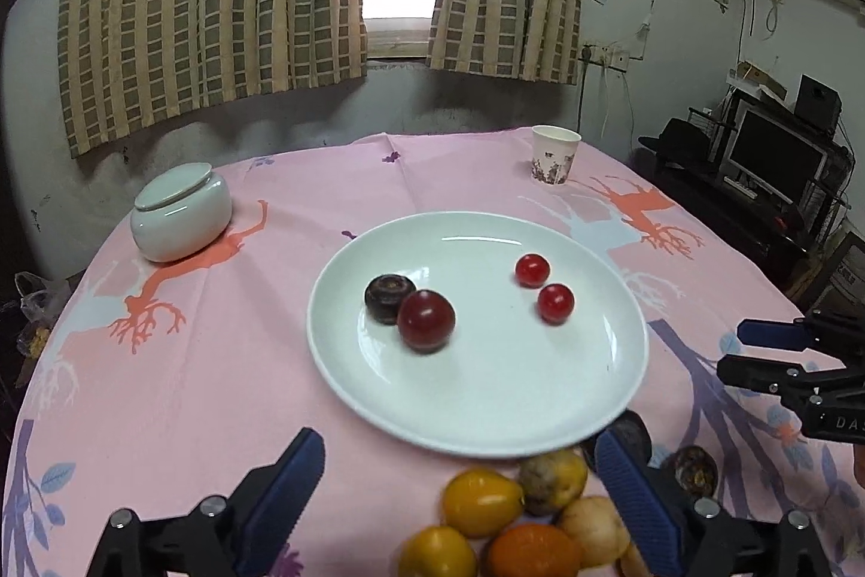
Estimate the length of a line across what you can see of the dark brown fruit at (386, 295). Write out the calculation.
Actual size: about 4.0 cm
Opposite edges: (373, 318), (399, 275)
Apparent size = sqrt((399 - 373)^2 + (318 - 275)^2) = 50 px
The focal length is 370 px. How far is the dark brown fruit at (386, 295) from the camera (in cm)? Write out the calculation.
Distance from the camera = focal length * actual size / apparent size = 370 * 4.0 / 50 = 29.6 cm
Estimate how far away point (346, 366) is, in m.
0.24
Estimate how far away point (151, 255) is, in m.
0.31
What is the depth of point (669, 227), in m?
0.43
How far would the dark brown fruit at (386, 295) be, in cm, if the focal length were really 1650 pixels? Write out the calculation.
Distance from the camera = focal length * actual size / apparent size = 1650 * 4.0 / 50 = 132.0 cm
